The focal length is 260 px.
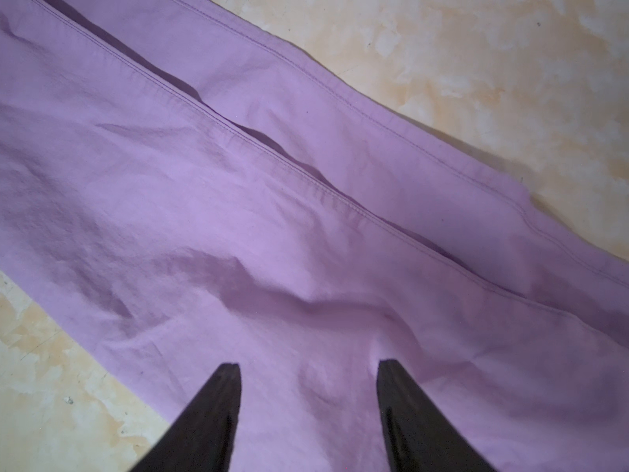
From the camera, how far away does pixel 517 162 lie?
0.17 meters

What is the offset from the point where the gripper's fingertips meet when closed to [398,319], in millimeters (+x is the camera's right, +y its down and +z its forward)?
(57, 0, 77)

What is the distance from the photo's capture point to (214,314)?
7.02 inches

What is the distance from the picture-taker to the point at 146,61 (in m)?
0.19

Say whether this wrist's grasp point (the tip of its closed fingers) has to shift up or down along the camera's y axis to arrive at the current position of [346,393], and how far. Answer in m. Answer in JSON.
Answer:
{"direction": "down", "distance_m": 0.045}

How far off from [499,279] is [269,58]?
20.4 centimetres

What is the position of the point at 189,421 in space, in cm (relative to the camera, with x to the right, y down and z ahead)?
(-3.2, 4.4, 6.7)

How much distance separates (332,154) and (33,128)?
9.29 inches

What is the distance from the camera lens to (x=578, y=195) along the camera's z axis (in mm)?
169

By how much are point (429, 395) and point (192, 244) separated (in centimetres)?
17.9

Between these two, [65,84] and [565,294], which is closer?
[565,294]

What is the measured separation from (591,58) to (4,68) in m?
0.43

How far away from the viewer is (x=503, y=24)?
17.6 cm

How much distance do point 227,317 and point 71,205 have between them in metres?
0.14

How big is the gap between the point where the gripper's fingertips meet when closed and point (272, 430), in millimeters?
110

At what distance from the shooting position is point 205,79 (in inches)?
7.28

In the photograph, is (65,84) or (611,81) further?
(65,84)

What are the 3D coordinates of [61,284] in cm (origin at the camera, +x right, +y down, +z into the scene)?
(-18.9, 3.4, 18.9)

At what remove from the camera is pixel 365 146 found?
176mm

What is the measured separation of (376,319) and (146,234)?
0.552ft

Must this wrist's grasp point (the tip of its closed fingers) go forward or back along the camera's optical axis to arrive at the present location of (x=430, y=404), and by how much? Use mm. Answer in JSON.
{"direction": "back", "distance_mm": 21}

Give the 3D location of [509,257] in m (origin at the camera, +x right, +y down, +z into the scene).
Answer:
(0.119, 0.012, 0.167)

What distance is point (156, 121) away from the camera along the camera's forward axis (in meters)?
0.19

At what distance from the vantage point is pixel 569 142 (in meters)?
0.17
